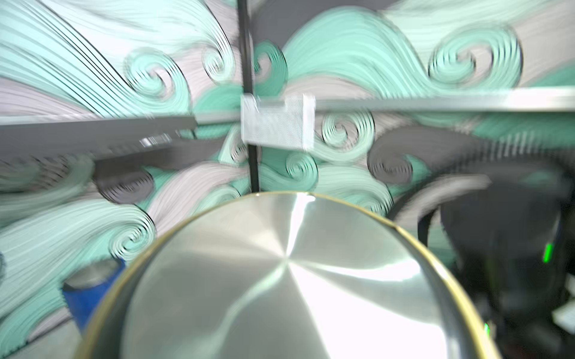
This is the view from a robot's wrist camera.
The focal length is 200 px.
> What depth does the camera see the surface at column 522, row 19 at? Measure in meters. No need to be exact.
0.39 meters
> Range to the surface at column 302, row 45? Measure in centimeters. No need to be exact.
63 centimeters
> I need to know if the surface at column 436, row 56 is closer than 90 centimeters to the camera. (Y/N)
Y
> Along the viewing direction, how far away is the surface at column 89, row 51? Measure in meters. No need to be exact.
0.43 meters
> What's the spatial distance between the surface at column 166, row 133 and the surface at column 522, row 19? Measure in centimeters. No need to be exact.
74 centimeters
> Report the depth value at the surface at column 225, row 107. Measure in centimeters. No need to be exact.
73 centimeters
